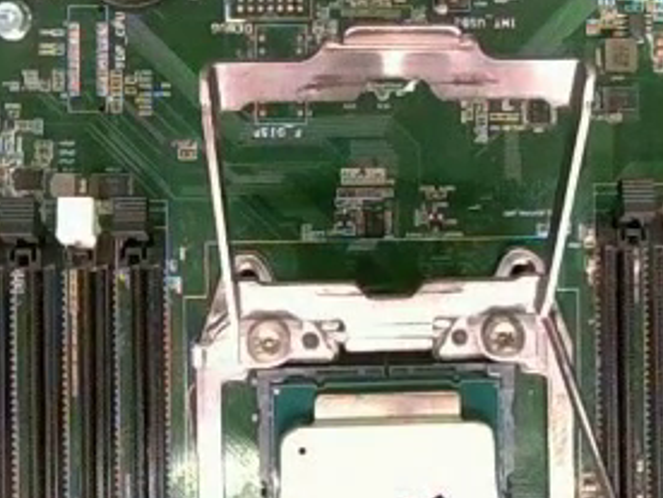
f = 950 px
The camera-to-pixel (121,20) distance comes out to 19 cm.
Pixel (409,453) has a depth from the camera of 19 cm.
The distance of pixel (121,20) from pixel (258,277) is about 6 cm.
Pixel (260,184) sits 19 cm from the camera.
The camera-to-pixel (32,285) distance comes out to 19 cm.
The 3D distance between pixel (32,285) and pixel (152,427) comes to 4 cm.
